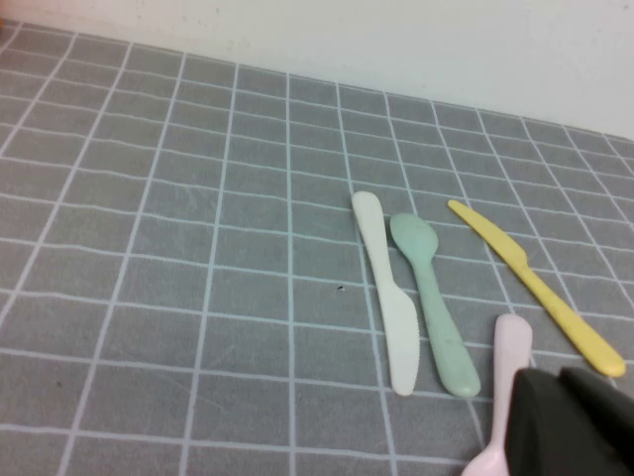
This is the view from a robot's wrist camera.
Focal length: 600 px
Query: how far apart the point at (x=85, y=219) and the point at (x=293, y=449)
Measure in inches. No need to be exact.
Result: 8 in
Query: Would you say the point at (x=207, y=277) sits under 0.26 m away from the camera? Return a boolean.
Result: False
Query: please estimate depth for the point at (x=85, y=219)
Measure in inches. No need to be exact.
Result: Roughly 15 in from the viewpoint.
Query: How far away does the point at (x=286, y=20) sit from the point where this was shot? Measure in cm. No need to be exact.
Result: About 56 cm.
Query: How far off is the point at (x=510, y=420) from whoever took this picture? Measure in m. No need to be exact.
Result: 0.12 m.
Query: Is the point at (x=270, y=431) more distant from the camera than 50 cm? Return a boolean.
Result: False
